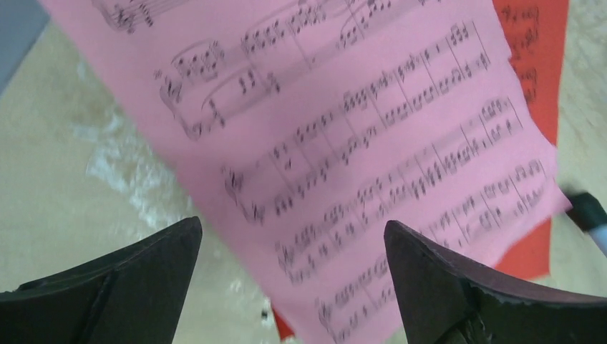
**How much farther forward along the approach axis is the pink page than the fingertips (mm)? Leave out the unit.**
68

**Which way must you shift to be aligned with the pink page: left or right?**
right

